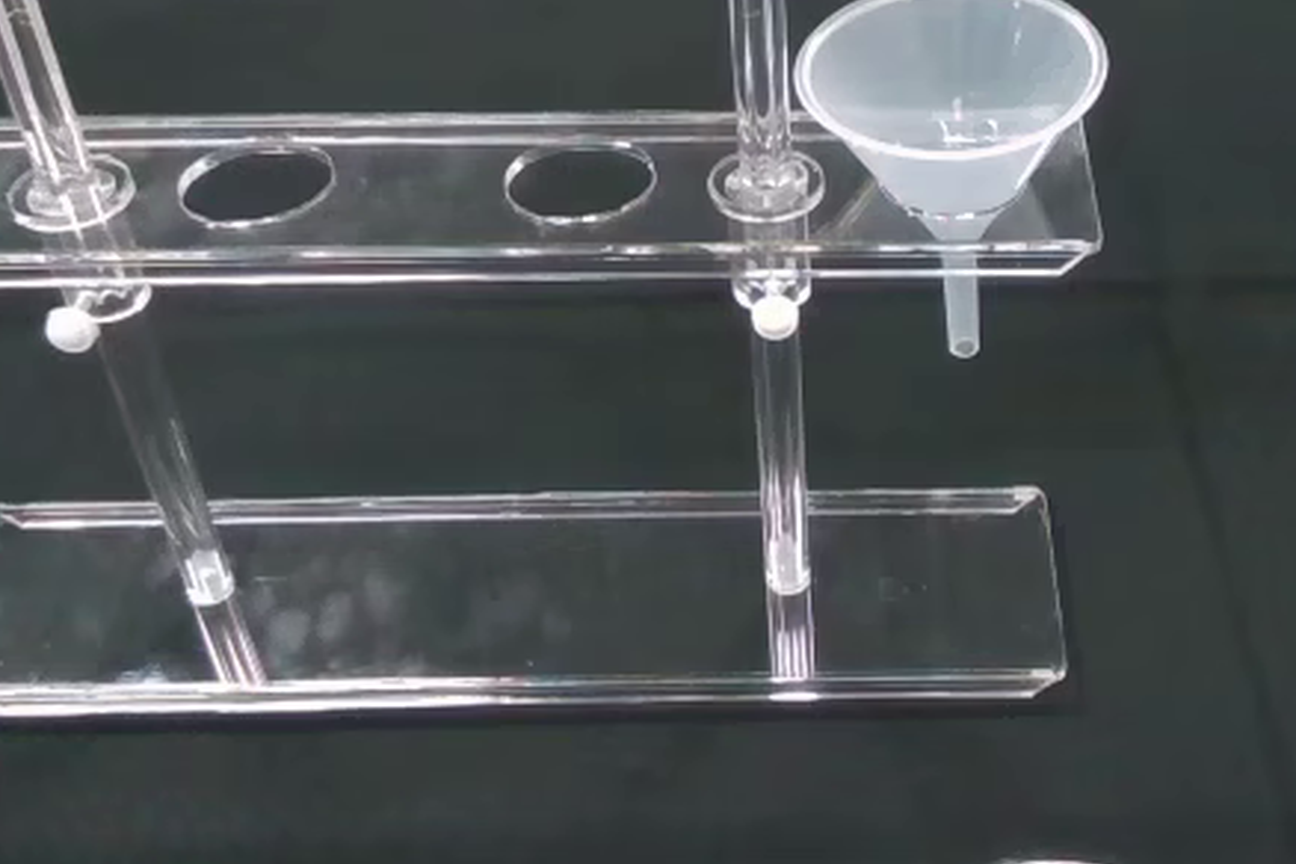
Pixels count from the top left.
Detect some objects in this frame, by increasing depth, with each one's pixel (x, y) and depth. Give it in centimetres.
- clear glass tube: [128, 350]; 56.8 cm
- clear glass tube: [776, 365]; 58.4 cm

